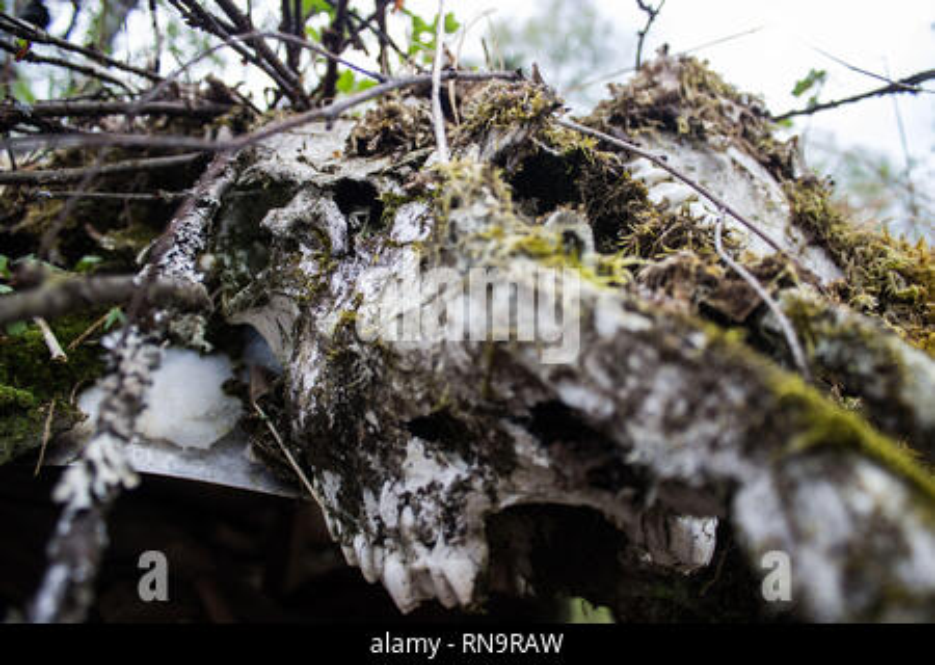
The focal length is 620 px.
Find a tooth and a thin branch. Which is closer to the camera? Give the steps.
Tooth: pixel (397, 582), depth ≈ 18.2 cm
Thin branch: pixel (680, 177), depth ≈ 20.5 cm
Comparison: 18.2 < 20.5
Closer to the camera: tooth
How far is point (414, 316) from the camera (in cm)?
17.6
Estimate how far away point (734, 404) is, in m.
0.134
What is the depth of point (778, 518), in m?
0.125
